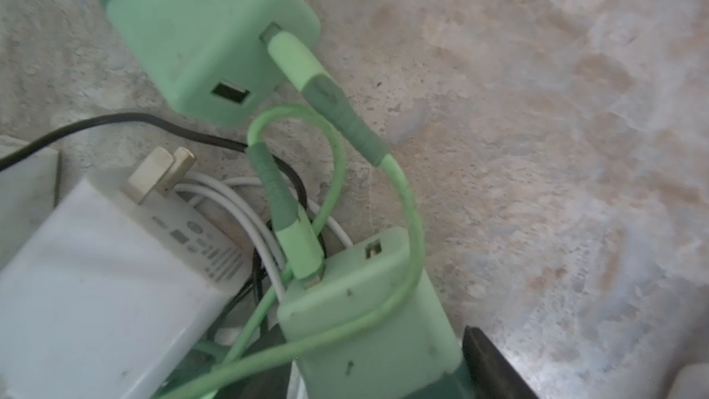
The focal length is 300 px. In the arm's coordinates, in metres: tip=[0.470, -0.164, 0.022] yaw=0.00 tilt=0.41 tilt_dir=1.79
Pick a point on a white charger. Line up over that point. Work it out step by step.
White charger: at (87, 287)
Where the gripper would land: (372, 339)
Offset right in the picture ≈ -0.075 m
Offset up in the picture ≈ 0.022 m
Picture right, in the arm's axes = (cos(yaw), sin(yaw)) = (cos(0.00), sin(0.00)) = (1.000, 0.000)
Picture up, in the arm's axes = (-sin(yaw), cos(yaw)) = (0.000, 1.000)
Move = offset right * picture right + offset up * picture up = -0.075 * (1.000, 0.000) + 0.022 * (0.000, 1.000) = (-0.075, 0.022) m
New position = tip + move = (0.470, -0.164) + (-0.075, 0.022) = (0.395, -0.142) m
Distance to move = sqrt((-0.075)^2 + 0.022^2) = 0.078 m
Lined up to begin with (within 0.02 m)? 0.078 >= 0.02, so no
